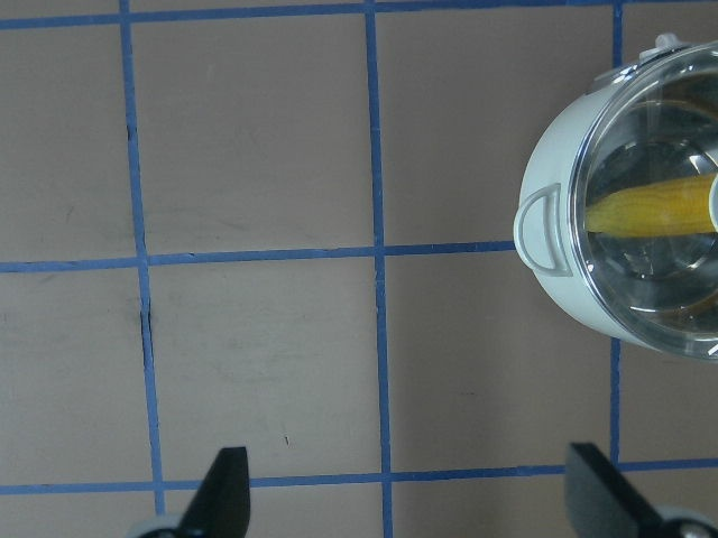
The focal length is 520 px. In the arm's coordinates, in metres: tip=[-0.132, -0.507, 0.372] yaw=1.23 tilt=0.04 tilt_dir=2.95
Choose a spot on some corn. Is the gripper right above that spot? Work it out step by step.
Corn: at (669, 207)
Spot straight below the gripper: (376, 301)
Error right in the image ≈ 0.245 m
Error up in the image ≈ 0.088 m
Image right, in the arm's axes = (cos(yaw), sin(yaw)) = (cos(1.23), sin(1.23)) = (0.334, 0.942)
Image up, in the arm's axes = (-sin(yaw), cos(yaw)) = (-0.942, 0.334)
Move = error right * image right + error up * image up = 0.245 * (0.334, 0.942) + 0.088 * (-0.942, 0.334) = (-0.001, 0.260) m
Goal = tip + move = (-0.132, -0.507) + (-0.001, 0.260) = (-0.133, -0.247) m
Length of the move = sqrt((-0.001)^2 + 0.260^2) = 0.260 m
Lined up (within 0.02 m)? 0.260 >= 0.02, so no
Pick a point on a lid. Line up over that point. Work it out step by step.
Lid: at (644, 193)
Spot straight below the gripper: (376, 301)
Error right in the image ≈ 0.227 m
Error up in the image ≈ 0.101 m
Image right, in the arm's axes = (cos(yaw), sin(yaw)) = (cos(1.23), sin(1.23)) = (0.334, 0.942)
Image up, in the arm's axes = (-sin(yaw), cos(yaw)) = (-0.942, 0.334)
Move = error right * image right + error up * image up = 0.227 * (0.334, 0.942) + 0.101 * (-0.942, 0.334) = (-0.019, 0.248) m
Goal = tip + move = (-0.132, -0.507) + (-0.019, 0.248) = (-0.151, -0.259) m
Length of the move = sqrt((-0.019)^2 + 0.248^2) = 0.249 m
Lined up to begin with (within 0.02 m)? 0.249 >= 0.02, so no
